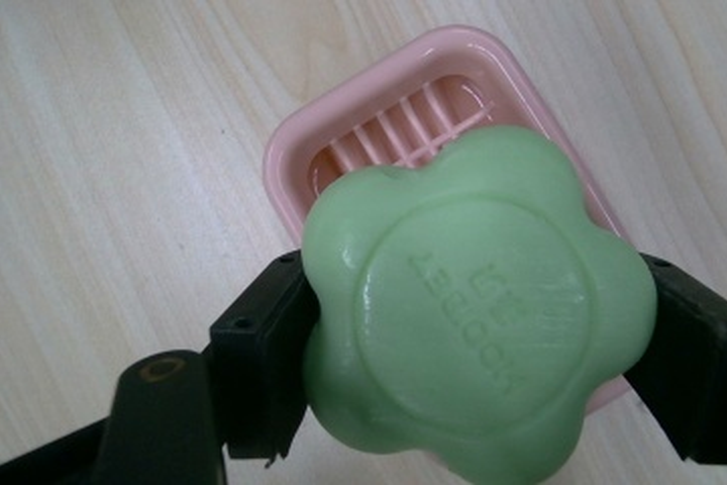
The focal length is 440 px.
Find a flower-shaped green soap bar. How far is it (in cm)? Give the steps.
Position in the image: (487, 298)
Edge pixels: (322, 305), (655, 305)
Size in pixels = 655 - 322 = 333 px
Physical size ≈ 5.8 cm
Distance = focal length * physical size / size in pixels = 440 * 5.8 / 333 = 7.7 cm
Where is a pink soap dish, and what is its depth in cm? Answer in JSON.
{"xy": [449, 85], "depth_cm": 13.9}
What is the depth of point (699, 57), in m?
0.16
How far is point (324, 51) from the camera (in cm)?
16.4
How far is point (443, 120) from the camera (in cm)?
14.2
